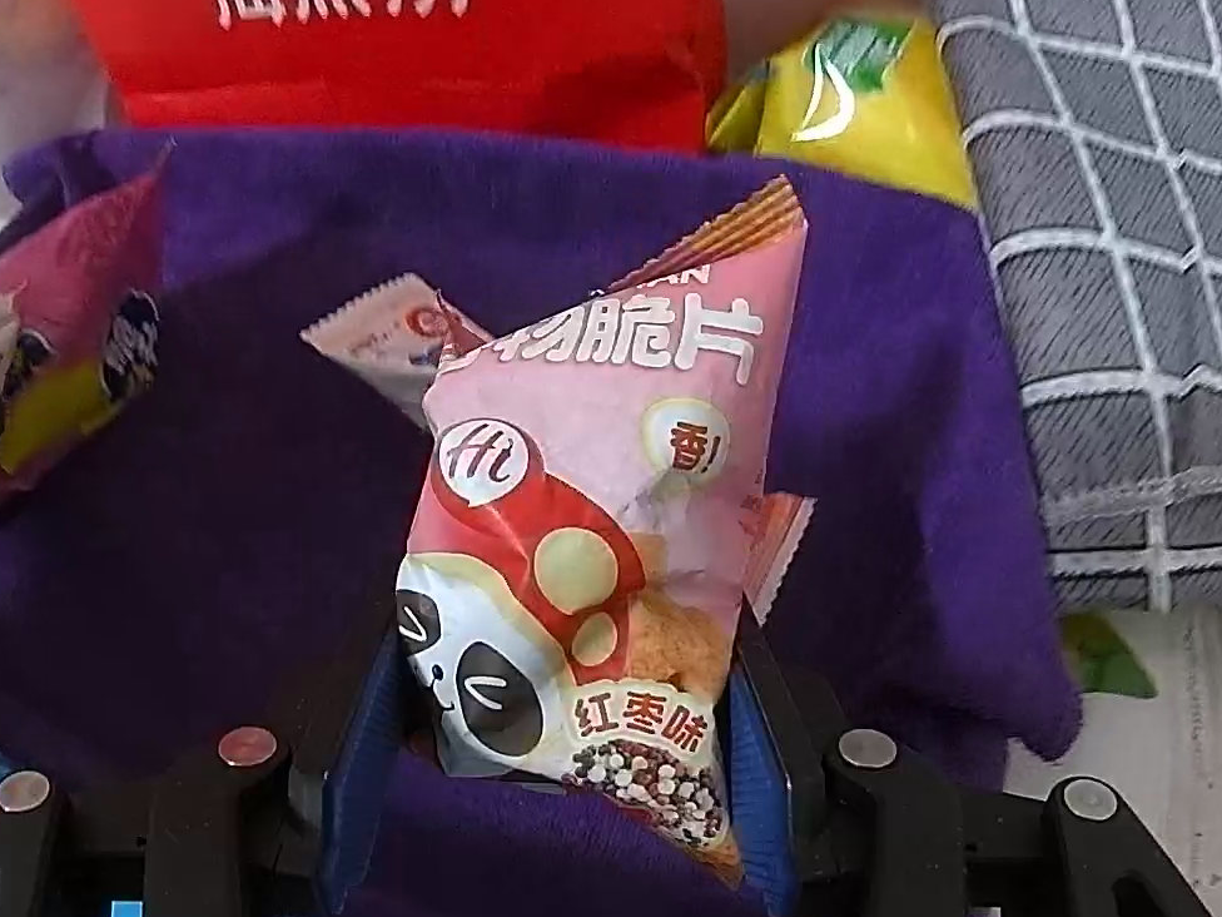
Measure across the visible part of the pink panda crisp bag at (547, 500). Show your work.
True span ≈ 4.4 cm
Edge pixels: (423, 486), (762, 525)
Span in pixels = √((762 − 423)² + (525 − 486)²) = 341 px
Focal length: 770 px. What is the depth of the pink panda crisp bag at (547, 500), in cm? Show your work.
Distance from the camera = focal length × true span ÷ span in pixels = 770 × 4.4 ÷ 341 = 9.9 cm
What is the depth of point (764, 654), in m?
0.093
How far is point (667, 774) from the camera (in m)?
0.087
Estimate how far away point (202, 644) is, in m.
0.170
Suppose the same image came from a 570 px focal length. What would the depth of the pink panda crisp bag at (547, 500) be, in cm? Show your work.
Distance from the camera = focal length × true span ÷ span in pixels = 570 × 4.4 ÷ 341 = 7.4 cm
